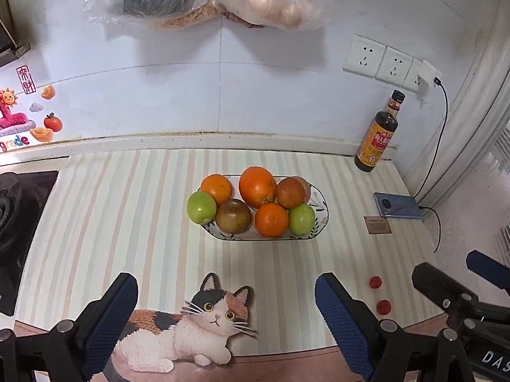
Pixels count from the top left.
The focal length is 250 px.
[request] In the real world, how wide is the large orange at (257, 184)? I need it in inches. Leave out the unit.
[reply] 2.8
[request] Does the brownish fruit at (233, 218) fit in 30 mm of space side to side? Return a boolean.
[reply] False
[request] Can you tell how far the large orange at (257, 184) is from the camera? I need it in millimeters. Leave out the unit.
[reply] 451
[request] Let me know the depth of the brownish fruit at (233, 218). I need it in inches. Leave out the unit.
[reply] 16.8
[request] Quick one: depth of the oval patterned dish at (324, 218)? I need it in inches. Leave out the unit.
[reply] 18.6
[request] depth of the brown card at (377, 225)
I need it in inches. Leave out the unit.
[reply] 19.5
